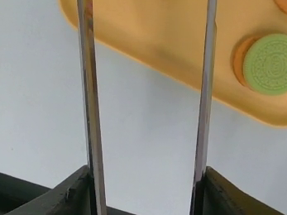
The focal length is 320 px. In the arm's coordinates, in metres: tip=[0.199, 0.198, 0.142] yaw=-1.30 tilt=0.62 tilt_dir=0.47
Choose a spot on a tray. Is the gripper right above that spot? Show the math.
Tray: pixel (154, 23)
Going straight down, the gripper lands at: (169, 111)
Offset right in the picture ≈ -0.012 m
Offset up in the picture ≈ 0.070 m
Picture right, in the arm's axes = (cos(yaw), sin(yaw)) = (cos(-1.30), sin(-1.30)) = (0.267, -0.964)
Picture up, in the arm's axes = (-sin(yaw), cos(yaw)) = (0.964, 0.267)
Move = offset right * picture right + offset up * picture up = -0.012 * (0.267, -0.964) + 0.070 * (0.964, 0.267) = (0.064, 0.030) m
Target = tip + move = (0.199, 0.198) + (0.064, 0.030) = (0.263, 0.228) m
Distance to move = sqrt(0.064^2 + 0.030^2) = 0.071 m
Lined up (within 0.02 m)? 0.071 >= 0.02, so no
